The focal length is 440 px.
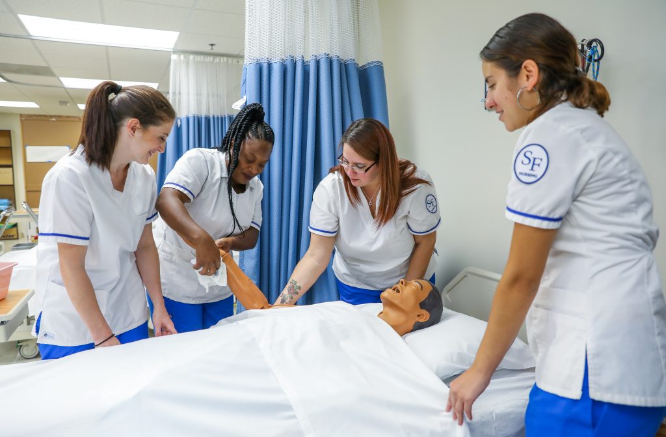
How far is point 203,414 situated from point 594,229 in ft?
3.01

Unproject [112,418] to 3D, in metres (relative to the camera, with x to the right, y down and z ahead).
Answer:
(-0.47, 0.43, 0.94)

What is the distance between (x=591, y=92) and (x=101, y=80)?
645 cm

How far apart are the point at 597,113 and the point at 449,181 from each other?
119 centimetres

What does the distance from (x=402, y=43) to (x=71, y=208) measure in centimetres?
186

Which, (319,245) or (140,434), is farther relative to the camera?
(319,245)

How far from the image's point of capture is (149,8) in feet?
11.0

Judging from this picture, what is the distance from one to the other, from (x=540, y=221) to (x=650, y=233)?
0.23 m

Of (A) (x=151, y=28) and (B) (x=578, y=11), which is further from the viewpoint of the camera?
(A) (x=151, y=28)

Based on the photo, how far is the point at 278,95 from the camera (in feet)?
6.75

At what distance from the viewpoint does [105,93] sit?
1.26 meters

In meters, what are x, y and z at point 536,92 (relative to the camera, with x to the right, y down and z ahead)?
(0.42, -0.26, 0.89)

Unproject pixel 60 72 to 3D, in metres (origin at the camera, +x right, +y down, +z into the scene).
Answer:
(-3.39, -1.81, 5.42)

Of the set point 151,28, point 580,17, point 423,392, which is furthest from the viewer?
point 151,28

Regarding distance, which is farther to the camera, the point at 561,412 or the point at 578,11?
the point at 578,11

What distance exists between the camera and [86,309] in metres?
1.22

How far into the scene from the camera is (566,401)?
84 centimetres

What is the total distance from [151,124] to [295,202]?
89cm

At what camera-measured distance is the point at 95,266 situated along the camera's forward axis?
1327 mm

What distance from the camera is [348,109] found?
2.23 metres

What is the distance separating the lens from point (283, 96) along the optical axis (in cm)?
212

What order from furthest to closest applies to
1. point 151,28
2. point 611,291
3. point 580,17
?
point 151,28 > point 580,17 > point 611,291

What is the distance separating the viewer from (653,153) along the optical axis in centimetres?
130
